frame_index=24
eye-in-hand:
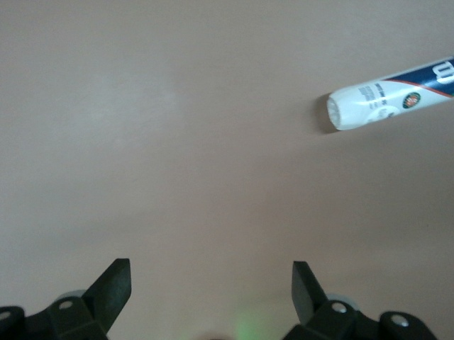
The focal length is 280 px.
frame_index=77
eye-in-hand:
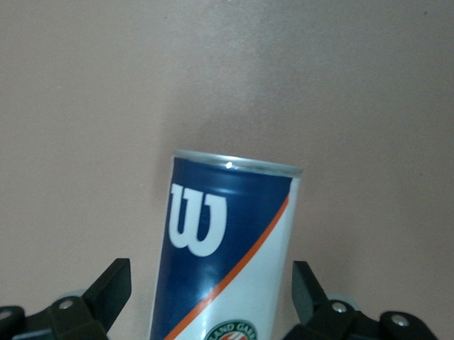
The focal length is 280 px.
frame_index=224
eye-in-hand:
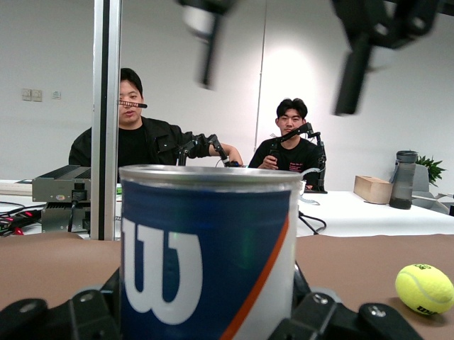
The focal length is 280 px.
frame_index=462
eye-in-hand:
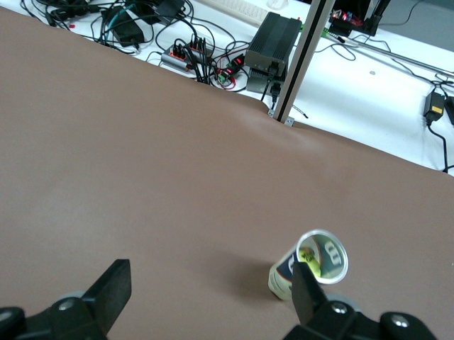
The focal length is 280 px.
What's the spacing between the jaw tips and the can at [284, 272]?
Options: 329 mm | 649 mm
329 mm
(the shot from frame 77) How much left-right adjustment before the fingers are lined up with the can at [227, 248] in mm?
right 10 mm
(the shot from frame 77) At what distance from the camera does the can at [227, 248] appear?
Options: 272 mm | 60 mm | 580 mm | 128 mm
128 mm
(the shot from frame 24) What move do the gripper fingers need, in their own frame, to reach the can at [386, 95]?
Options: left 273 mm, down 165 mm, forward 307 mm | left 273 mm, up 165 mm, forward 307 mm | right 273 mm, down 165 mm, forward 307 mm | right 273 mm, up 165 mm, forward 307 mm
right 273 mm, up 165 mm, forward 307 mm
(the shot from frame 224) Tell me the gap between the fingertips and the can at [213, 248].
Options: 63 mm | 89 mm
89 mm
